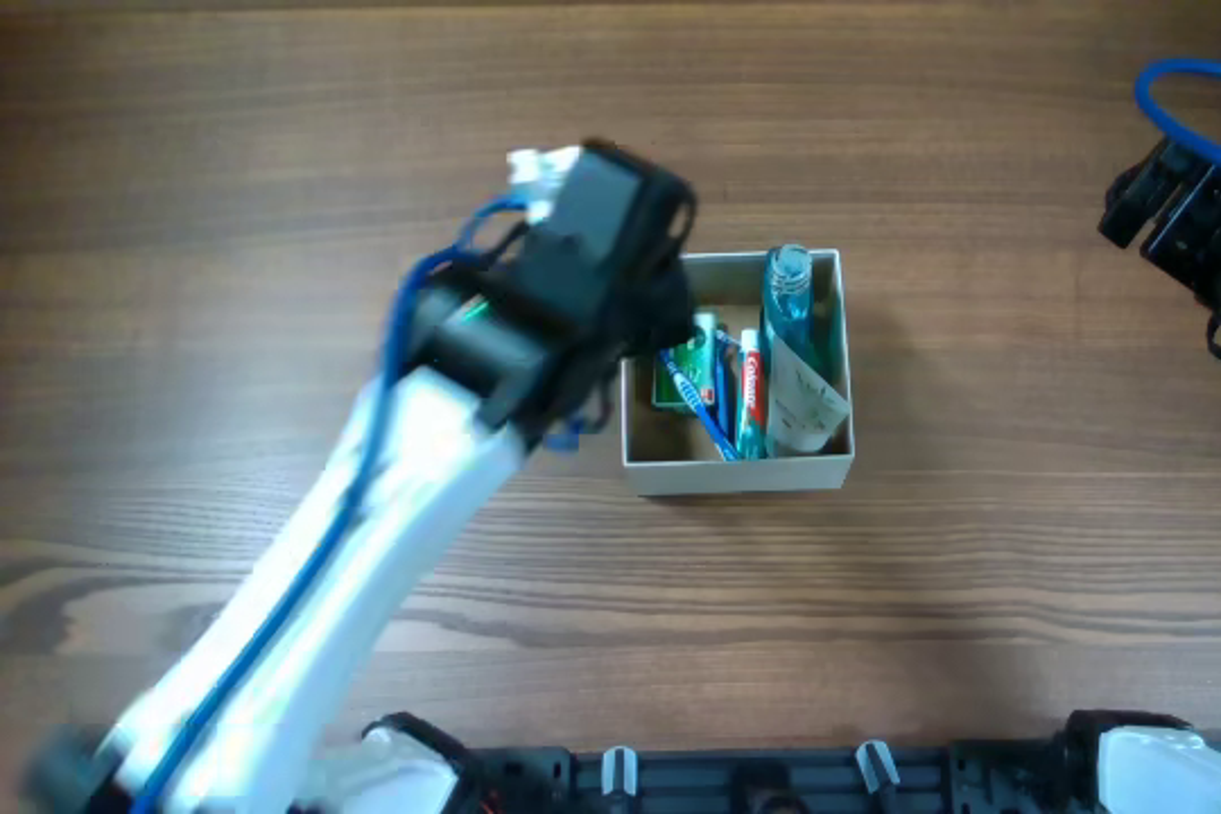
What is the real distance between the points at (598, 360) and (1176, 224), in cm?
32.6
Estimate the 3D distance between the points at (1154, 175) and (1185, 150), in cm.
2.1
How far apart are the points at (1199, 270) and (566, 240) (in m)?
0.348
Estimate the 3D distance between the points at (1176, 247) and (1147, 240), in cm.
1.6
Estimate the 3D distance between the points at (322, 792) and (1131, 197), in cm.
51.5
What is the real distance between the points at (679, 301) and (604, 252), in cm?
13.3
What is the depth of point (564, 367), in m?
0.463
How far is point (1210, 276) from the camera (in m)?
0.561
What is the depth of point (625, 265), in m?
0.524
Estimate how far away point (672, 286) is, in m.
0.628
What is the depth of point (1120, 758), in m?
0.657
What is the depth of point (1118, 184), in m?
0.646
